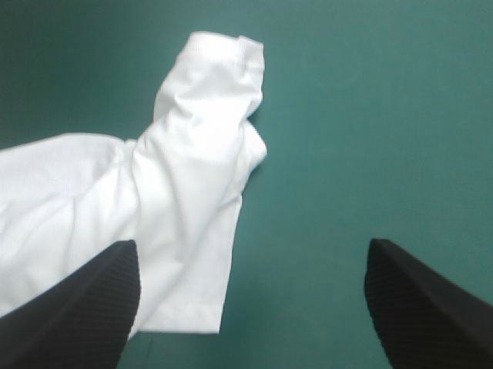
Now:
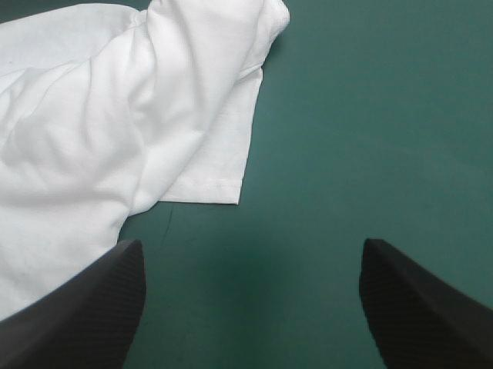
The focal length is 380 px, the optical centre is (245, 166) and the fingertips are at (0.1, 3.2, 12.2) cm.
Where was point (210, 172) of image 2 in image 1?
[191, 299]
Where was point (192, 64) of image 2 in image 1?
[174, 201]
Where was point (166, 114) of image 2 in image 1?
[147, 248]
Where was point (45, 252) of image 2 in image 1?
out of view
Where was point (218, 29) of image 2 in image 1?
[199, 172]
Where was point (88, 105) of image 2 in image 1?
[71, 248]
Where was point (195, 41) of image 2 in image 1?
[177, 182]
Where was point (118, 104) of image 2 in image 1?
[100, 246]
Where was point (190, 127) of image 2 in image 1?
[171, 257]
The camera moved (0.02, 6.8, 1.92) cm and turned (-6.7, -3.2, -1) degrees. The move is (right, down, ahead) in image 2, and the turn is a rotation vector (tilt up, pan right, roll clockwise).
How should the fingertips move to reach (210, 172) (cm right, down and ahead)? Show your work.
Match in image 1: (191, 299)
Lens distortion: small
With the camera's turn undone = (191, 299) rotated by (6.7, 3.2, 1) degrees = (212, 249)
Shift in y = 249 − 172 = 77 px
Pixels from centre = 249 − 166 = 83 px
Depth = (focal length × move down − pixels from centre × move ahead) / shift = (380 × 6.8 − 83 × 1.92) / 77 = (2584 − 159.36) / 77 = 2424.64 / 77 = 31.5 cm
Right of the camera = (x − centre x) × depth / focal length = (210 − 245) × 31.5 / 380 = -2.9 cm
Down from the camera = (y − centre y) × depth / focal length = (172 − 166) × 31.5 / 380 = 0.5 cm
Offset = (right, down, depth) − fingertips = (-2.9, 0.5, 31.5) − (0.1, 3.2, 12.2) = (-3.0, -2.7, 19.3) cm
Would the fingertips close on that exact spot? no
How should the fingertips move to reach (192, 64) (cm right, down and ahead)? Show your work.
Match in image 1: (174, 201)
Lens distortion: small
With the camera's turn undone = (174, 201) rotated by (6.7, 3.2, 1) degrees = (196, 155)
Shift in y = 155 − 64 = 91 px
Pixels from centre = 155 − 166 = -11 px
Depth = (focal length × move down − pixels from centre × move ahead) / shift = (380 × 6.8 − (-11) × 1.92) / 91 = (2584 − (-21.12)) / 91 = 2605.12 / 91 = 28.6 cm
Right of the camera = (x − centre x) × depth / focal length = (192 − 245) × 28.6 / 380 = -4.0 cm
Down from the camera = (y − centre y) × depth / focal length = (64 − 166) × 28.6 / 380 = -7.7 cm
Offset = (right, down, depth) − fingertips = (-4.0, -7.7, 28.6) − (0.1, 3.2, 12.2) = (-4.1, -10.9, 16.4) cm
Would the fingertips close on that exact spot? no
